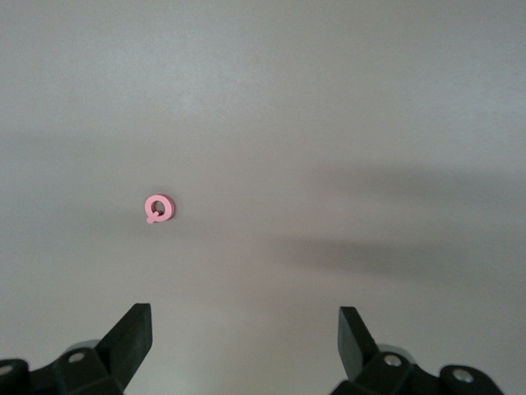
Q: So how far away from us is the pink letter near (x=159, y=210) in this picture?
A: 37.2 centimeters
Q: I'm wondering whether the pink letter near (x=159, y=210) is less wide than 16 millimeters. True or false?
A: false
